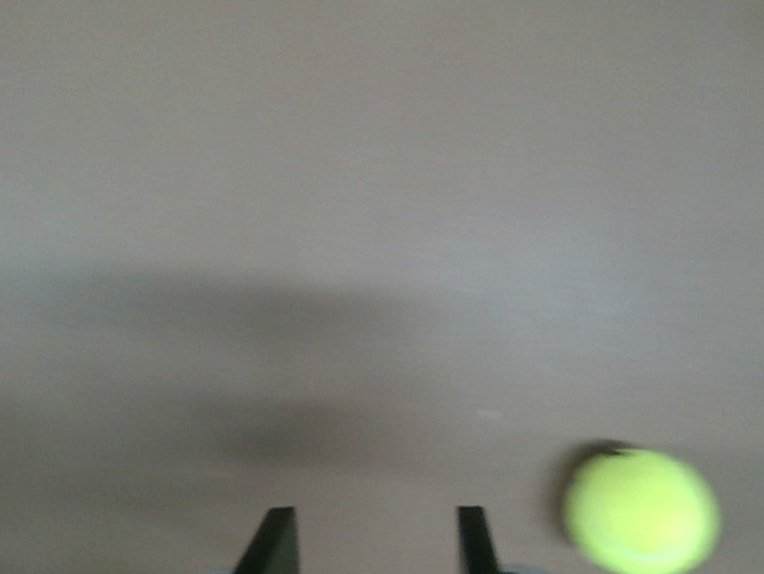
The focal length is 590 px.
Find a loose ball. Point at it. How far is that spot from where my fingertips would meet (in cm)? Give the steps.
Where the fingertips would meet: pixel (375, 538), depth ≈ 16.4 cm
Loose ball: pixel (639, 513), depth ≈ 28.5 cm
Forward = object depth - fingertip depth = 28.5 - 16.4 = 12.1 cm
Right of the fingertips ≈ 12.1 cm
Down from the fingertips ≈ 3.3 cm
Straight-line distance = √(forward² + right² + down²) = √(12.1² + 12.1² + 3.3²) = 17.4 cm
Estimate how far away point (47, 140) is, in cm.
32.8
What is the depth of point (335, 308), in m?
0.34
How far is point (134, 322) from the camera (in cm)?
33.2
